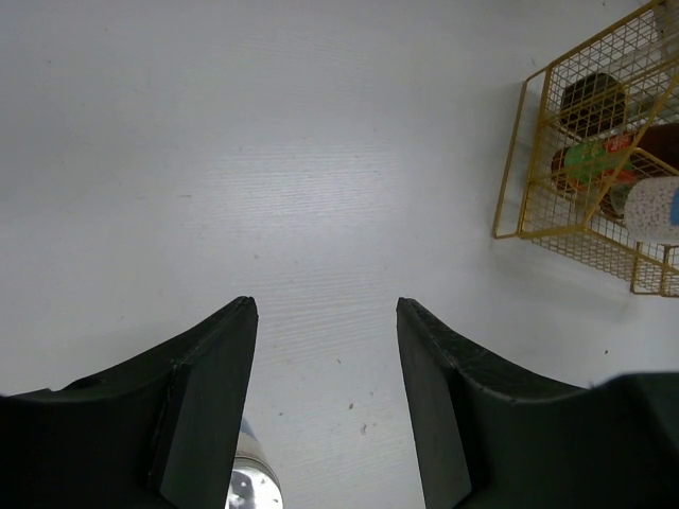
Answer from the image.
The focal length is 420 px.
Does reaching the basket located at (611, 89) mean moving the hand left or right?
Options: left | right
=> right
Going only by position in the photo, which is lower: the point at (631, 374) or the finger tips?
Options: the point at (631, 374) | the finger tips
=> the point at (631, 374)
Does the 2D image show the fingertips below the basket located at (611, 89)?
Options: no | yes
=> yes
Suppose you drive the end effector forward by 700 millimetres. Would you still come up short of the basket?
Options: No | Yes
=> No
